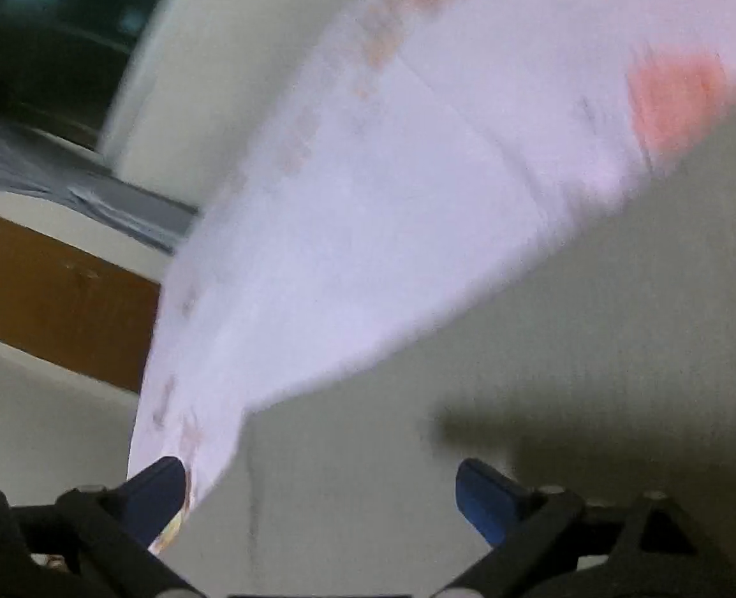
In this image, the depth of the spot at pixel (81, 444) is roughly 2.17 meters.
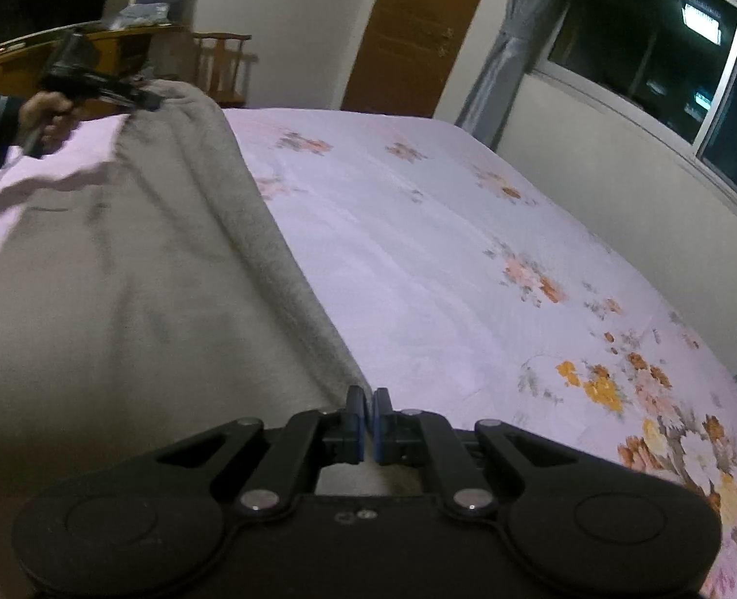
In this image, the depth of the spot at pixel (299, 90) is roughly 2.20 meters.
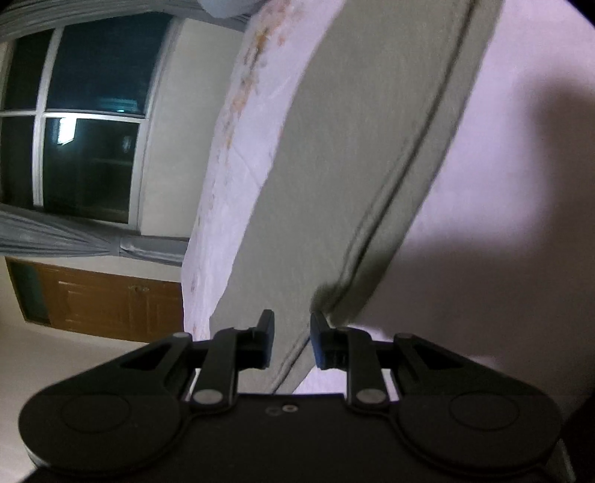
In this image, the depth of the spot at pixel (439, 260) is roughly 0.11 meters.
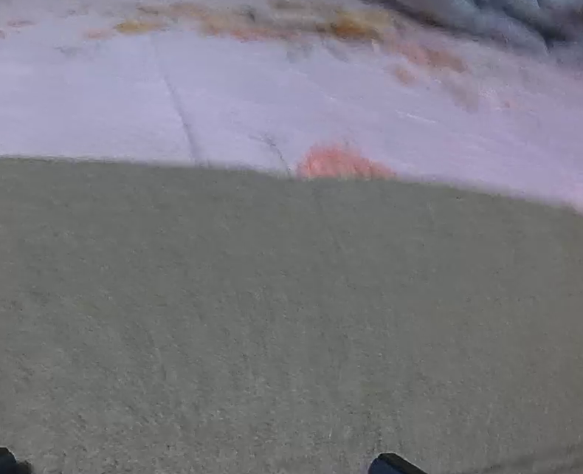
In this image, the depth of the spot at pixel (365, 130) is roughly 0.39 meters.
